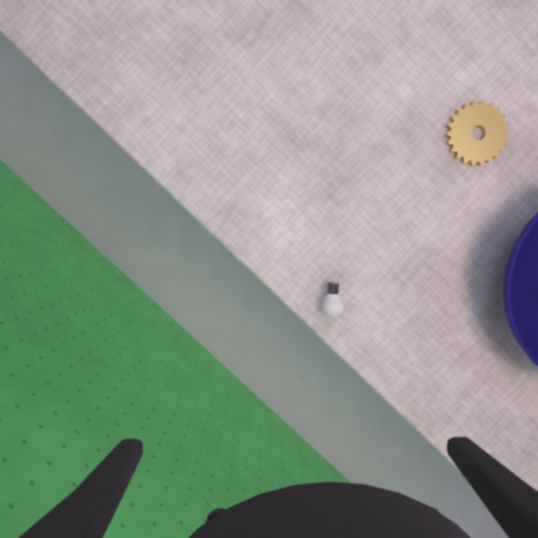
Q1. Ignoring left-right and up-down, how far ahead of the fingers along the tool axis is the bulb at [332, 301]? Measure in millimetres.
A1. 263

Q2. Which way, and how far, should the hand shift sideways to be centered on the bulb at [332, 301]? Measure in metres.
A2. 0.055 to the right

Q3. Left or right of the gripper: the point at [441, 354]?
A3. right

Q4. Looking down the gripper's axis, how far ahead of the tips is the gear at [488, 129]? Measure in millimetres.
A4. 277

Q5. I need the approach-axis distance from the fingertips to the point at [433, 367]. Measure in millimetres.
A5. 281

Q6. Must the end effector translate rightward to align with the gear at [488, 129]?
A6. yes

